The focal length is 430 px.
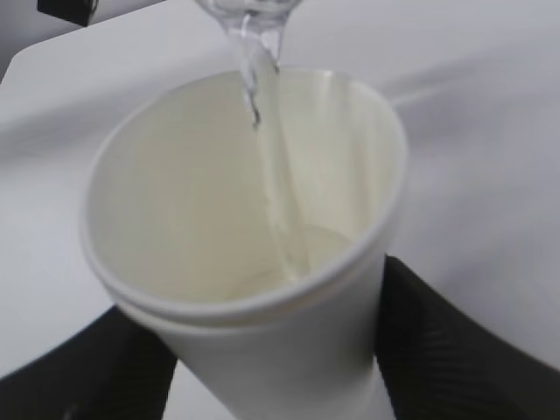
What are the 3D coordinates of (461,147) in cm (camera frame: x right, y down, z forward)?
(11.4, -3.0, 27.5)

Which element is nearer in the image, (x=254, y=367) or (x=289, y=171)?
(x=254, y=367)

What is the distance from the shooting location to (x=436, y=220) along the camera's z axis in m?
0.24

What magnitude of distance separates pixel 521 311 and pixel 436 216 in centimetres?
6.5

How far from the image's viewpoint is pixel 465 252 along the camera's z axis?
22.1 centimetres

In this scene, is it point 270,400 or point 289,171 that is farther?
point 289,171

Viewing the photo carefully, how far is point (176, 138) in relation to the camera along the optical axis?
0.11m

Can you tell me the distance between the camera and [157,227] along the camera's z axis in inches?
4.52

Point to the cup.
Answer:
[246,254]

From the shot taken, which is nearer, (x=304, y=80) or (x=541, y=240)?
(x=304, y=80)

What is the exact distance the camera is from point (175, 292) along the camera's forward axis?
10.8 centimetres

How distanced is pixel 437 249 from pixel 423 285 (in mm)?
136

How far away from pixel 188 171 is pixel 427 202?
0.17 meters

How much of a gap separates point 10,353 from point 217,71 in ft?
0.97

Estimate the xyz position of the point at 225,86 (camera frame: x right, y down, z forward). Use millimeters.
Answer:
(-15, -28, 111)

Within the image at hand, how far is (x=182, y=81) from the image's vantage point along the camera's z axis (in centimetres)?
43.0

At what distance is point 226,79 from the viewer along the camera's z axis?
4.32 inches

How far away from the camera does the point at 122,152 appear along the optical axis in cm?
10.3
